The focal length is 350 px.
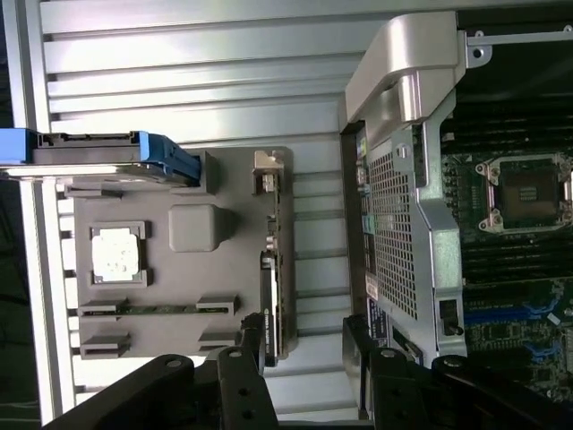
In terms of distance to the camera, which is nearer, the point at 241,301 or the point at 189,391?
the point at 189,391

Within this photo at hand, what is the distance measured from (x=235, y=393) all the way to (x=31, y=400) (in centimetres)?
153.0

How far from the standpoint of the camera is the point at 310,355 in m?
0.362

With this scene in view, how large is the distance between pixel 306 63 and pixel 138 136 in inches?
8.51

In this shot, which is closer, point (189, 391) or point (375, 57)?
point (189, 391)

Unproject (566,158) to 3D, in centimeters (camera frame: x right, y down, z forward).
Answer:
(27.5, -6.0, 34.1)

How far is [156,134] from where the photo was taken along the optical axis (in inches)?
7.81

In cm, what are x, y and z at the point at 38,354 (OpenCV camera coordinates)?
(-25.3, 13.9, 35.8)

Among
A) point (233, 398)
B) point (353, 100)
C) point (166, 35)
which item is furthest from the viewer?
point (166, 35)

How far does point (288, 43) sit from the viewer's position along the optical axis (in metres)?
0.355

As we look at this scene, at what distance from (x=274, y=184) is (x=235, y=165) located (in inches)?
3.68

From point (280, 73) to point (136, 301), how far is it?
271 mm

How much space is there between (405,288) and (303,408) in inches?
7.96

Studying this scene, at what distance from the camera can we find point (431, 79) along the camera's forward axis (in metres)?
0.193

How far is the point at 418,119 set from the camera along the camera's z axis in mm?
200

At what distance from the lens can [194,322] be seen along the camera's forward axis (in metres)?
0.354

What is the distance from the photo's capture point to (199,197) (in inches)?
13.82

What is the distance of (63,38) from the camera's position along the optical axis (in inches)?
14.01

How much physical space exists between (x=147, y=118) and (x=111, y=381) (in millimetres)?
273

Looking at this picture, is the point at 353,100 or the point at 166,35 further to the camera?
the point at 166,35

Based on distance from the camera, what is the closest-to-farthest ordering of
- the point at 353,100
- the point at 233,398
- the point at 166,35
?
the point at 233,398 → the point at 353,100 → the point at 166,35

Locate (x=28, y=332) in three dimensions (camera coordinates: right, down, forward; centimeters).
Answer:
(-87.4, 38.5, 118.4)

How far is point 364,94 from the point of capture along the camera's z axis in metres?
0.246
